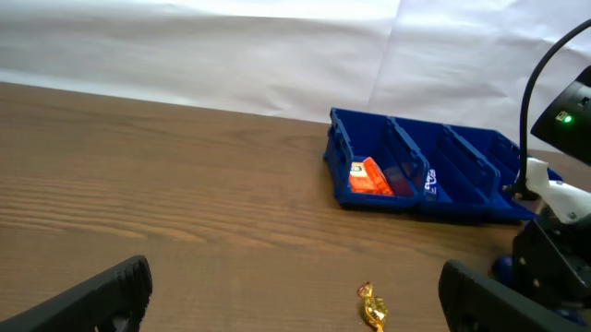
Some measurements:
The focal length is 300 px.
left/right distance from the fingertips to the blue tray at (471, 155)
=> Right 9.2 in
left/right distance from the fingertips to the gold-wrapped candy
=> Right 2.7 in
With 2.4 in more along my pointing direction, would I still be short of the gold-wrapped candy? (yes/no)
=> Yes
Teleop check: in the wrist view, should I jog up or down to line up with the gold-wrapped candy, and how far?
=> Down 6.3 in
How much more forward travel do the fingers need to be level with the blue tray at (471, 155)?
=> 12.8 in
